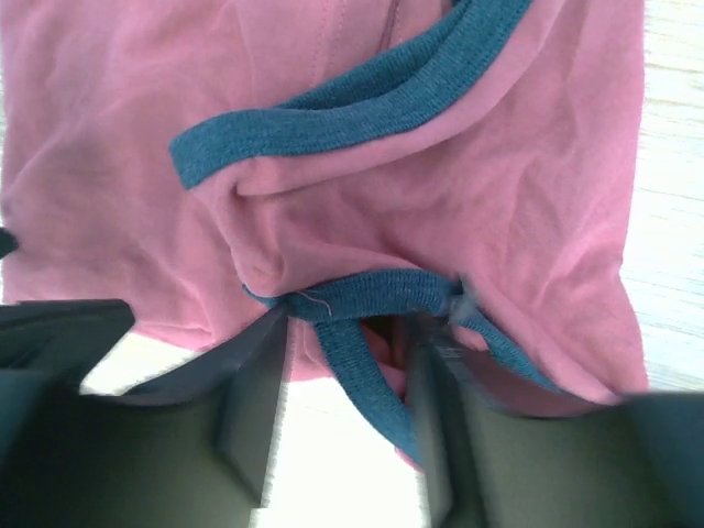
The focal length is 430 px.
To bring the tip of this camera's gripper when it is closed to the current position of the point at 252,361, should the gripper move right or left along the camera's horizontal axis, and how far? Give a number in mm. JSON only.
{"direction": "left", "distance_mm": 20}

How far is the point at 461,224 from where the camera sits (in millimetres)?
153

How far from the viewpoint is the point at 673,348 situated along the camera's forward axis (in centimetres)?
18.4

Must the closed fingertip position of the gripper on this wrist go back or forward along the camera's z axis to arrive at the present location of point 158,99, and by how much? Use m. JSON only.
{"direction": "forward", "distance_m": 0.023}

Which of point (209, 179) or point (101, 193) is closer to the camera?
point (209, 179)

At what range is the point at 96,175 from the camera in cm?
18.8

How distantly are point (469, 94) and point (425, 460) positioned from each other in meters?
0.11

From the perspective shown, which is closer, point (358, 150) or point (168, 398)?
point (168, 398)

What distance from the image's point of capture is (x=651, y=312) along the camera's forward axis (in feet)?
0.60

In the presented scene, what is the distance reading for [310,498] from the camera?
9.42 inches

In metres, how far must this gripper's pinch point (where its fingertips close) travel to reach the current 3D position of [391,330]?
0.02

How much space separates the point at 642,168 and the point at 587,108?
4.4 centimetres

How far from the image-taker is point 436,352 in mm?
100

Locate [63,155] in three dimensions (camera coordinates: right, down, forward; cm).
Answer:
(-12.8, -4.7, 18.7)

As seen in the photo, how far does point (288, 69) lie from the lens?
0.15 meters

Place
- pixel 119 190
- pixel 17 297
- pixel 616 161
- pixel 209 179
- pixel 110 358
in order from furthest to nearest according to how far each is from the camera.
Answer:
pixel 110 358, pixel 17 297, pixel 119 190, pixel 616 161, pixel 209 179

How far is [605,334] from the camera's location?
6.44 inches

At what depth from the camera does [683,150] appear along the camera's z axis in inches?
6.59

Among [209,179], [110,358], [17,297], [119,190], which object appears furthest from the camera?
[110,358]

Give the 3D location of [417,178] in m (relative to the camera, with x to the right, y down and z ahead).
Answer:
(0.022, -0.029, 0.148)

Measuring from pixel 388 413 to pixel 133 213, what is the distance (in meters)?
0.14

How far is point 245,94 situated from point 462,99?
0.08 meters

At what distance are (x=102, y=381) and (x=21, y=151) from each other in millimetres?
134

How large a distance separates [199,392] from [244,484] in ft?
0.11

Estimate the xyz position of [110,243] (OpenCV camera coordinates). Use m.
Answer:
(-0.113, -0.009, 0.198)

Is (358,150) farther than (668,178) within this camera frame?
No

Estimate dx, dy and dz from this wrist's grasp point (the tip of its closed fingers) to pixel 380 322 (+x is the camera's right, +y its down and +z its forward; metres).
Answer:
(0.012, 0.003, 0.006)
